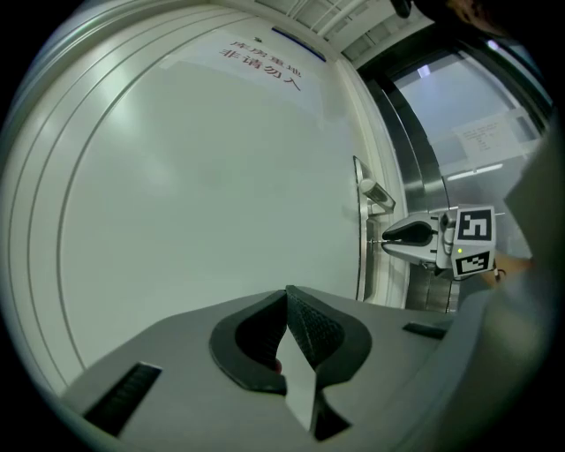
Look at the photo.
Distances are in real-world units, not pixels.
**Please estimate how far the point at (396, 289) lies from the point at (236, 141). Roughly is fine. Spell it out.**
forty-four centimetres

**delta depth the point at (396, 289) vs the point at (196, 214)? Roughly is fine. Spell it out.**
fourteen centimetres

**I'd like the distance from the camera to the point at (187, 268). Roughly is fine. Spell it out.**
ten centimetres

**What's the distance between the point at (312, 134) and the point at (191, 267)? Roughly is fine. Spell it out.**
twenty-six centimetres

